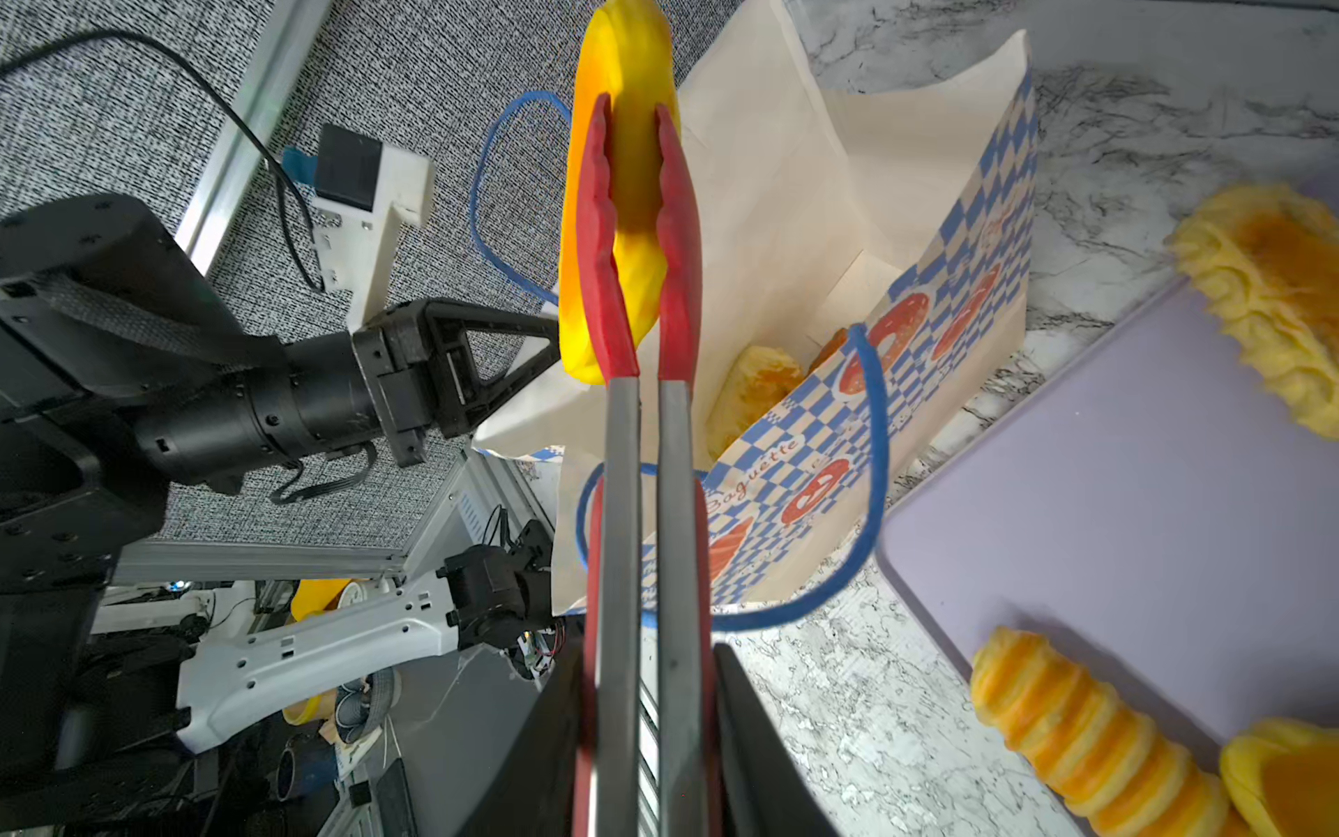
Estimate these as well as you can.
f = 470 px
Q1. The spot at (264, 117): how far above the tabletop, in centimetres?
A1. Its height is 37.2 cm.

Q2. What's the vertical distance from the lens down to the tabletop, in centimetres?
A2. The camera is at 43.8 cm.

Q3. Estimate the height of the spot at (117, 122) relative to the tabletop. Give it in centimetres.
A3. It's 44.9 cm up.

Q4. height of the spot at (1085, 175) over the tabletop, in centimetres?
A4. It's 0.0 cm up.

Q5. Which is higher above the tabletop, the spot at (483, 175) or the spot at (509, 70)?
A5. The spot at (509, 70) is higher.

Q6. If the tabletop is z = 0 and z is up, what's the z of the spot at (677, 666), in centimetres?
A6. It's 36.6 cm up.

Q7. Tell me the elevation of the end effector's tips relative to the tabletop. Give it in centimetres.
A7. I'd estimate 35.2 cm.

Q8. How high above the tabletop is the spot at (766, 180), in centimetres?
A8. It's 20.8 cm up.

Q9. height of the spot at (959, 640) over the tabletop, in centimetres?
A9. It's 0.0 cm up.

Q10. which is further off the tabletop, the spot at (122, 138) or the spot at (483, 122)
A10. It's the spot at (122, 138).

